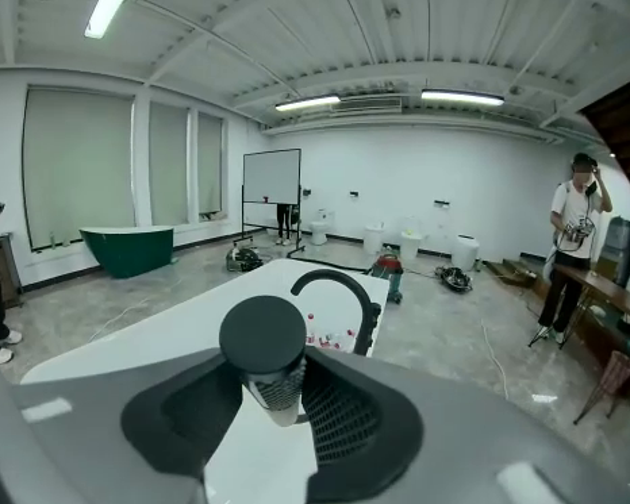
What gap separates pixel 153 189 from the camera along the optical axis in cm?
267.5

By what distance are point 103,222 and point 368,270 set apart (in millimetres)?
3871

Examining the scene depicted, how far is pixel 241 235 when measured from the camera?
4703 millimetres

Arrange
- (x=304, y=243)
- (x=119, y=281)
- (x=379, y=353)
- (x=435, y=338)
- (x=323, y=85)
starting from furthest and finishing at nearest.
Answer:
(x=304, y=243), (x=323, y=85), (x=119, y=281), (x=435, y=338), (x=379, y=353)

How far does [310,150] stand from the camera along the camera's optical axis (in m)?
4.675

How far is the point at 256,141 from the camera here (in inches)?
180.59

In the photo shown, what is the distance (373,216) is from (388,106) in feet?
7.355

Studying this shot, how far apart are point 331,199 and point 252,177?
1978 millimetres

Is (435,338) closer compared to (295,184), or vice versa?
(435,338)

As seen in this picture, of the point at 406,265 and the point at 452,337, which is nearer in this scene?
the point at 452,337

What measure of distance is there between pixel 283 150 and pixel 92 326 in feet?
11.517

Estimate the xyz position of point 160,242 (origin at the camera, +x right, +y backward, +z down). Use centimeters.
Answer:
(-215.2, -235.4, -12.8)

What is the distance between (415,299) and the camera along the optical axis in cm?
226.6

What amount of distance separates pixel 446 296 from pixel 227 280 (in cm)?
273.1

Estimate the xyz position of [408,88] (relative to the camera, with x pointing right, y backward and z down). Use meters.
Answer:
(1.726, -2.889, -2.761)

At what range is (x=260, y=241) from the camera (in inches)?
167.41

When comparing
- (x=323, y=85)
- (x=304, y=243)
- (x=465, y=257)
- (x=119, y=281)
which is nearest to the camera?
(x=119, y=281)

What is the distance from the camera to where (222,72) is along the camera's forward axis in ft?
7.734

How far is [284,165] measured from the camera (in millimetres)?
3293

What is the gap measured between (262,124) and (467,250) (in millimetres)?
5321

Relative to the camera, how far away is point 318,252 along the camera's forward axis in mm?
3882

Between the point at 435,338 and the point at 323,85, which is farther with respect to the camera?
the point at 323,85

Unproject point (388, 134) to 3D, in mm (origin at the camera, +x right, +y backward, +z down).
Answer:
(1613, -3927, -2432)
